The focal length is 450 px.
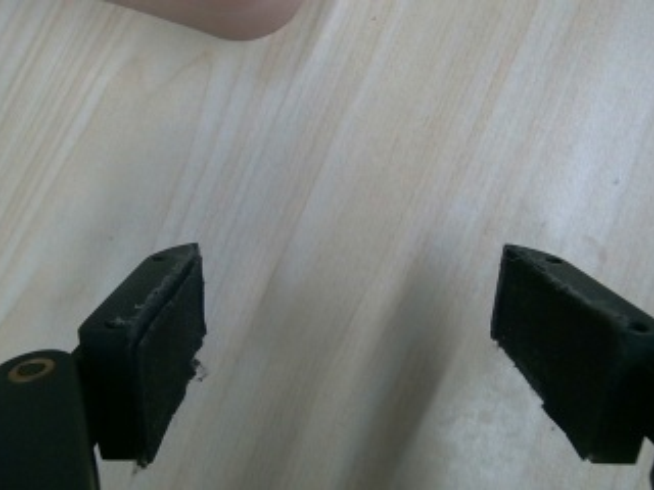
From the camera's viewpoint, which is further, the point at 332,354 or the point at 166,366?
the point at 332,354

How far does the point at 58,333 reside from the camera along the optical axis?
0.130 metres

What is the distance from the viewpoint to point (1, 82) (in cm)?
14.0

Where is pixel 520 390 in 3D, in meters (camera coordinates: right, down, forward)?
(0.053, 0.040, 0.123)

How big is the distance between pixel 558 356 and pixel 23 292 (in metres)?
0.144

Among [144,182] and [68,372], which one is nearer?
[68,372]

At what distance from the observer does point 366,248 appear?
129mm

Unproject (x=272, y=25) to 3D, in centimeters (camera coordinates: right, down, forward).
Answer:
(-1.7, -6.9, 13.7)

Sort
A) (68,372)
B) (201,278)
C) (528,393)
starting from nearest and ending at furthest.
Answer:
1. (68,372)
2. (201,278)
3. (528,393)

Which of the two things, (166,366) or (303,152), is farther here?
(303,152)

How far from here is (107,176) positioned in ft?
0.442

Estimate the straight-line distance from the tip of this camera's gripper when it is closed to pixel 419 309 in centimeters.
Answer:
2.7

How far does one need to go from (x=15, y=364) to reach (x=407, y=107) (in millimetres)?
115

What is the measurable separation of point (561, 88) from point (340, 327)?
95mm

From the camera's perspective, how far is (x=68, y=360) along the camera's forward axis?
0.065 metres

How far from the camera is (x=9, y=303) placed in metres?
0.132

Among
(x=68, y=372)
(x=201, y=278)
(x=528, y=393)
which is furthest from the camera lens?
(x=528, y=393)

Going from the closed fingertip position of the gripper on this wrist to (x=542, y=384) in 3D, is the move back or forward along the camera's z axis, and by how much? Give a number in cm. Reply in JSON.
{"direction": "back", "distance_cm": 2.9}

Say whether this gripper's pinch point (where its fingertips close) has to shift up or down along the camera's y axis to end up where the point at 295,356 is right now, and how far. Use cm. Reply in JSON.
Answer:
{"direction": "down", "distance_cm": 2.4}

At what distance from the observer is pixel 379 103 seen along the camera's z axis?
0.134 meters

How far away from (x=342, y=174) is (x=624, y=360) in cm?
8.5

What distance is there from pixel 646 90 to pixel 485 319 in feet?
0.268

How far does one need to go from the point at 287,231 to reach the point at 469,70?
2.86 inches

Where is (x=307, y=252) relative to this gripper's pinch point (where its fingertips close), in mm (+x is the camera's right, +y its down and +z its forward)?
(-11, -5, 16)

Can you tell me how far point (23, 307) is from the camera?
0.131 metres

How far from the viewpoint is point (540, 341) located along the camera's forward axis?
0.085m

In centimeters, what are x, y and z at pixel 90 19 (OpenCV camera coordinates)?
(-7.7, -7.4, 14.1)
